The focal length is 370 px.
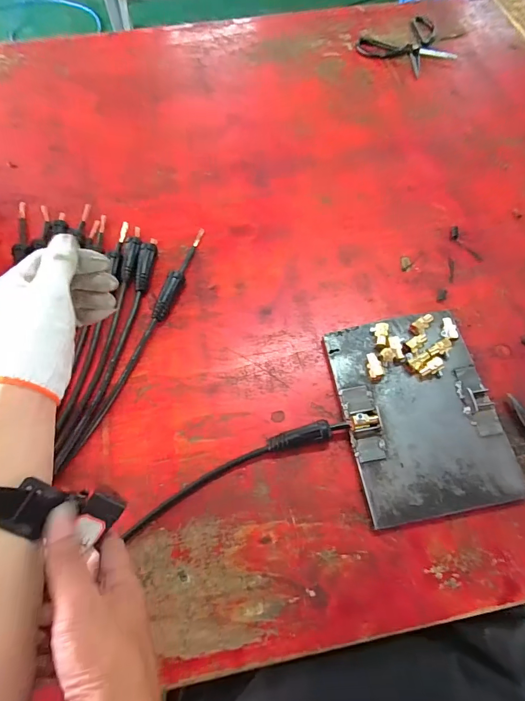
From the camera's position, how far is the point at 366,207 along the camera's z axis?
2.110 feet

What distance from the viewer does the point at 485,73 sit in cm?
79.7

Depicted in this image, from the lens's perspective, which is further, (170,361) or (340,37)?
(340,37)

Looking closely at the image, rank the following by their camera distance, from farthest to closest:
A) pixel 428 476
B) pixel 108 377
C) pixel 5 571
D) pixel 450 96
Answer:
pixel 450 96 > pixel 108 377 > pixel 428 476 > pixel 5 571

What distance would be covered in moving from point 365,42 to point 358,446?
89.6 centimetres

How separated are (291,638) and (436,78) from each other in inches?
40.22

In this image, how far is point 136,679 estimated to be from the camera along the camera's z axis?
212 millimetres

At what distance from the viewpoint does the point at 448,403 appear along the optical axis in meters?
0.492

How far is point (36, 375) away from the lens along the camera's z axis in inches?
11.77

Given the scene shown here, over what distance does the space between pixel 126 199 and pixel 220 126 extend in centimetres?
25.1

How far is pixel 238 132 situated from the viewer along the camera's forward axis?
2.371 feet

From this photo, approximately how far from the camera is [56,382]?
12.49 inches

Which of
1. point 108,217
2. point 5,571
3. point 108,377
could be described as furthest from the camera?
point 108,217

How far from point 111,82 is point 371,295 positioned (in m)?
0.687

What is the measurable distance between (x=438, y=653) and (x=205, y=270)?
56.4cm

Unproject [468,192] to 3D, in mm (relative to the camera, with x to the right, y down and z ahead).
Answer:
(364, -278, 661)

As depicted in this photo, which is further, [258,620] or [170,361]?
[170,361]

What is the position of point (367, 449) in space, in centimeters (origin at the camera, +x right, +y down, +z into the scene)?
(13.0, 12.2, 46.4)

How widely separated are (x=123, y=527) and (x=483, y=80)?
1054mm

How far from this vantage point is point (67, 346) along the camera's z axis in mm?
323

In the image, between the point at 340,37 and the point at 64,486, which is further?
the point at 340,37

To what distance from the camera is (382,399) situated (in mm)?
492

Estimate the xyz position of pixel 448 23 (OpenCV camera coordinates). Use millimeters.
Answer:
(442, -777, 892)
